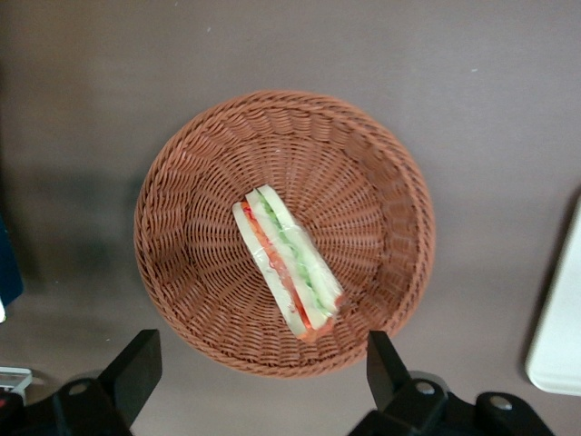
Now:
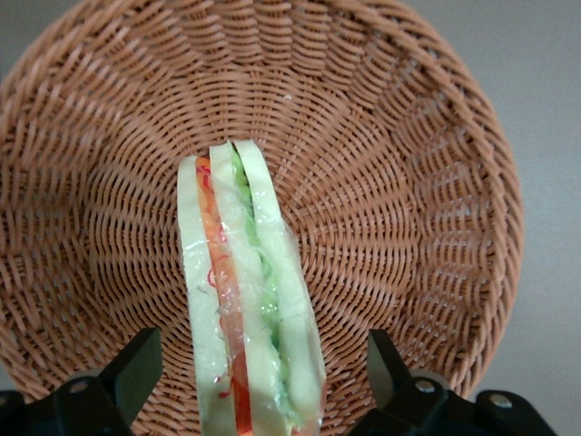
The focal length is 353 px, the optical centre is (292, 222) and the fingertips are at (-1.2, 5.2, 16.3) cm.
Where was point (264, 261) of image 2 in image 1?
[293, 249]
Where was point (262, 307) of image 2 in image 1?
[298, 270]
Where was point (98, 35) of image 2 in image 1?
[190, 143]
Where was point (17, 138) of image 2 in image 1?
[155, 203]
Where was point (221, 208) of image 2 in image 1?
[263, 228]
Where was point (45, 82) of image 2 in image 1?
[166, 172]
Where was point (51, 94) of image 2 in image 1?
[168, 176]
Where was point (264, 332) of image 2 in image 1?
[302, 281]
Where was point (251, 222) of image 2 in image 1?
[281, 232]
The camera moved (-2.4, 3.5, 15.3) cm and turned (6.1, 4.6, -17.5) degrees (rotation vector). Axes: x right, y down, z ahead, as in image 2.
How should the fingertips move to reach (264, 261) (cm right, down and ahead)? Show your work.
Match in image 1: (293, 249)
Lens distortion: small
Without the rotation = (293, 249) rotated by (-6.1, -4.6, 17.5) degrees = (251, 282)
Disparity in y = 282 - 261 = 21 px
Pixels from centre = 282 - 222 = 60 px
Depth = (focal length * move down - pixels from centre * move ahead) / disparity = (353 * 3.5 - 60 * 15.3) / 21 = (1235.5 - 918) / 21 = 317.5 / 21 = 15.1 cm
Right of the camera = (x - centre x) * depth / focal length = (264 - 292) * 15.1 / 353 = -1.2 cm
Down from the camera = (y - centre y) * depth / focal length = (261 - 222) * 15.1 / 353 = 1.7 cm
Offset = (right, down, depth) - fingertips = (-1.2, 1.7, 15.1) - (-1.2, 5.2, 16.3) = (0.0, -3.5, -1.2) cm
Between the fingers? no
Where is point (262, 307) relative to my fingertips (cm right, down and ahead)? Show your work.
Match in image 1: (298, 270)
Lens distortion: small
Without the rotation = (298, 270) rotated by (-6.1, -4.6, 17.5) degrees = (249, 304)
Disparity in x = 249 - 262 = -13 px
Pixels from centre = 249 - 292 = -43 px
Depth = (focal length * move right - pixels from centre * move ahead) / disparity = (353 * (-2.4) - (-43) * 15.3) / (-13) = (-847.2 - (-657.9)) / (-13) = -189.3 / (-13) = 14.6 cm
Right of the camera = (x - centre x) * depth / focal length = (262 - 292) * 14.6 / 353 = -1.2 cm
Down from the camera = (y - centre y) * depth / focal length = (307 - 222) * 14.6 / 353 = 3.5 cm
Offset = (right, down, depth) - fingertips = (-1.2, 3.5, 14.6) - (-1.2, 5.2, 16.3) = (0.0, -1.7, -1.7) cm
Between the fingers? no
